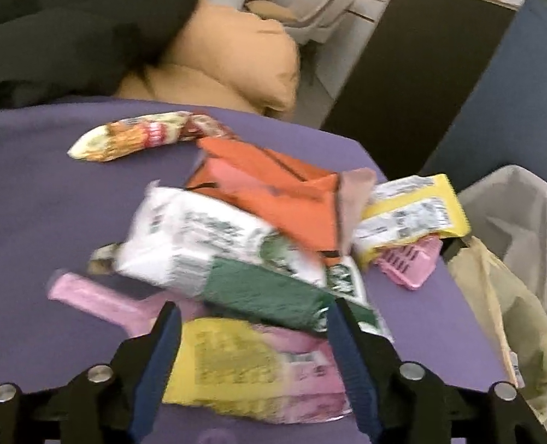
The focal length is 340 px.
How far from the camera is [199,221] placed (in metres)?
0.187

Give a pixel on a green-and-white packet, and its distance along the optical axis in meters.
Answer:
(223,262), 0.162 meters

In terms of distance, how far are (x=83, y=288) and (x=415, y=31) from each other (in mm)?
722

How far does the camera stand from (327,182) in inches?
8.32

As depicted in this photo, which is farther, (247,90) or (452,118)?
(247,90)

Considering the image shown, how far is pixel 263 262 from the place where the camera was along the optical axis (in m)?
0.193

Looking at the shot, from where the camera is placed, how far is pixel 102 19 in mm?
332

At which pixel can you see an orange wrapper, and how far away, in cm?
(272, 197), 21.1 cm

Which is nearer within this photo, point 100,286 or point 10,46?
point 100,286

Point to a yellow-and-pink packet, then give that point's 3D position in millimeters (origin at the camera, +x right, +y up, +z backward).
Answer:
(251,371), at (-10, -74, -154)

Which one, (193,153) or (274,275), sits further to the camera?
(193,153)

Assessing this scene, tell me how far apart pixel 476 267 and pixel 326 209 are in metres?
0.244

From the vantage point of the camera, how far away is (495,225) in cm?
49.5

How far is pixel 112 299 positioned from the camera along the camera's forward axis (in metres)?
0.180

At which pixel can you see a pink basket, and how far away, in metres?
(412, 259), 0.273 metres

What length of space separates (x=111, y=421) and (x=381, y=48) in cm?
84.5

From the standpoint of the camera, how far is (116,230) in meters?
0.221

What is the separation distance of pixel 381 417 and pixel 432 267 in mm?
266

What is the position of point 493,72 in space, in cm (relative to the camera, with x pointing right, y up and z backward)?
(32.9, 22.2, -38.4)

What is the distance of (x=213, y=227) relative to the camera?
19.1cm

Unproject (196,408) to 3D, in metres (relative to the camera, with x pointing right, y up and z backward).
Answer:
(-0.039, -0.098, -0.153)
